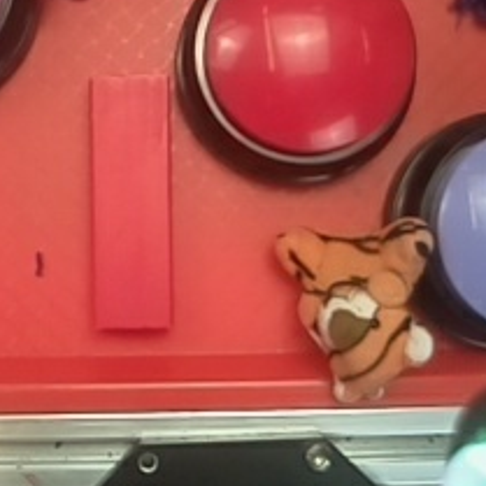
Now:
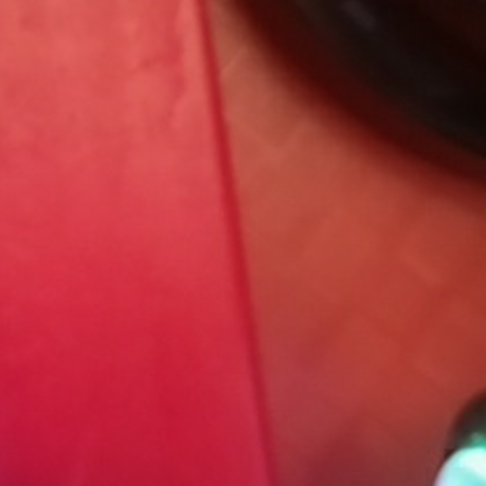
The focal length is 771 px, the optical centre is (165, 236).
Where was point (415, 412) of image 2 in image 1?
[219, 239]
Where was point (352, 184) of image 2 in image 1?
[209, 173]
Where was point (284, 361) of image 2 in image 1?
[184, 219]
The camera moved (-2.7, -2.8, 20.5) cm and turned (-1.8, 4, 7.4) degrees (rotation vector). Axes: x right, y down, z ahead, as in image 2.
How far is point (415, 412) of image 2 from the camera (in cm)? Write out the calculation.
In image 1: (219, 239)
Lens distortion: small
With the camera's turn undone = (219, 239) rotated by (1.8, -4, -7.4) degrees = (164, 211)
Shift in x = 164 − 415 = -251 px
Pixels from centre = 164 − 165 = -1 px
Depth = (focal length × move right − pixels from centre × move ahead) / shift = (771 × (-2.7) − (-1) × 20.5) / (-251) = (-2081.7 − (-20.5)) / (-251) = -2061.2 / (-251) = 8.2 cm
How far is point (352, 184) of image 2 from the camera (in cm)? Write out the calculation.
In image 1: (209, 173)
Lens distortion: small
With the camera's turn undone = (209, 173) rotated by (1.8, -4, -7.4) degrees = (145, 147)
Shift in x = 145 − 352 = -207 px
Pixels from centre = 145 − 165 = -20 px
Depth = (focal length × move right − pixels from centre × move ahead) / shift = (771 × (-2.7) − (-20) × 20.5) / (-207) = (-2081.7 − (-410)) / (-207) = -1671.7 / (-207) = 8.1 cm
